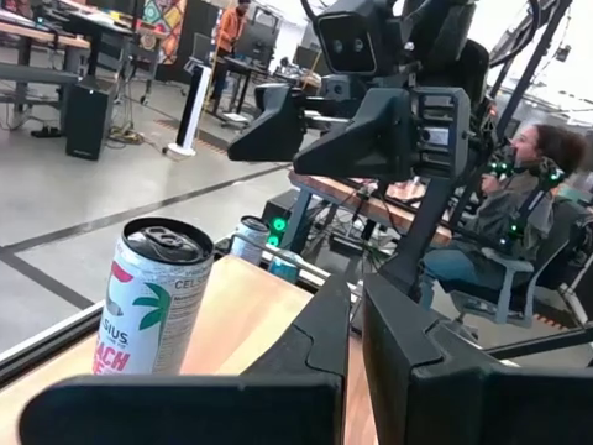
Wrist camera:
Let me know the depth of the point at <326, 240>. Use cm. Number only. 296
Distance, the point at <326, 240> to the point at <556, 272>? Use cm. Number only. 147
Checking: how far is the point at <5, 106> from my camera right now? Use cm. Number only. 361
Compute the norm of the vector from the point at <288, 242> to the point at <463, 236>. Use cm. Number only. 88
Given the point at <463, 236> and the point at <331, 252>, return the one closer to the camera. point at <463, 236>
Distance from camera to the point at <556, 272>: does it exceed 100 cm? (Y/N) Y
